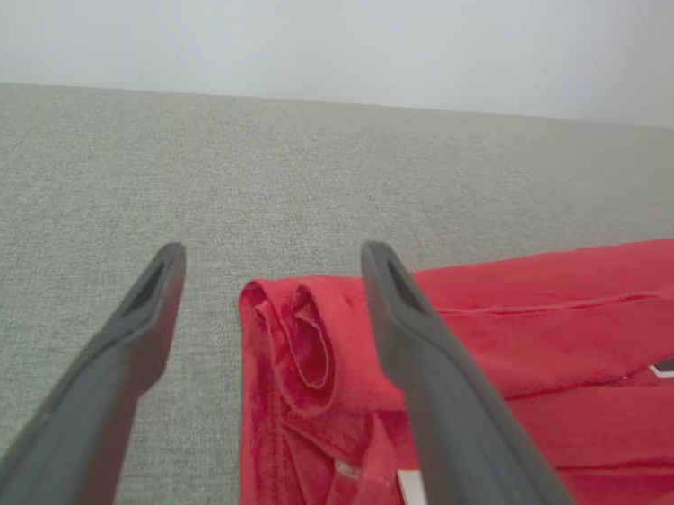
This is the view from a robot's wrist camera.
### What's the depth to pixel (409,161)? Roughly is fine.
About 32 centimetres

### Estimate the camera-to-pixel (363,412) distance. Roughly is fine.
About 16 centimetres

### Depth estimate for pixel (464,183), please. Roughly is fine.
About 31 centimetres

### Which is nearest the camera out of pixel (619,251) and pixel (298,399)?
Pixel (298,399)

